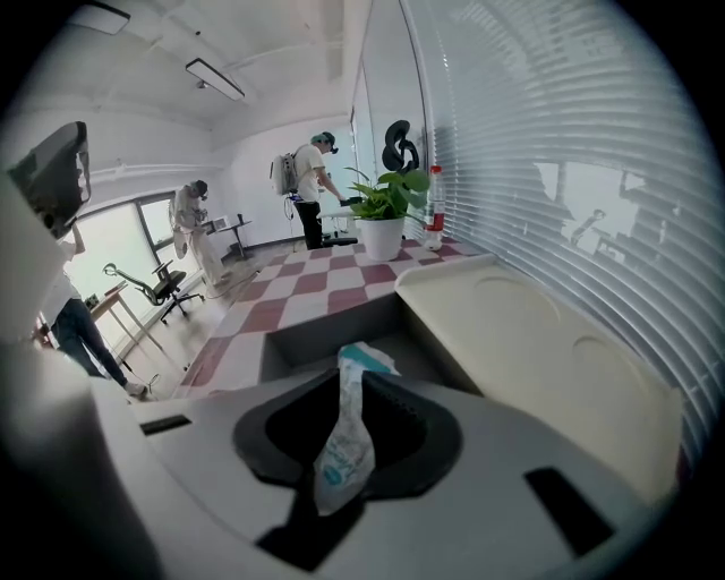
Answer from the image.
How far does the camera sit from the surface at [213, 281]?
Roughly 224.1 cm.

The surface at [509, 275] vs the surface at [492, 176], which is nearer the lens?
The surface at [509, 275].

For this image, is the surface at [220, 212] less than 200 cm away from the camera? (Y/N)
N.

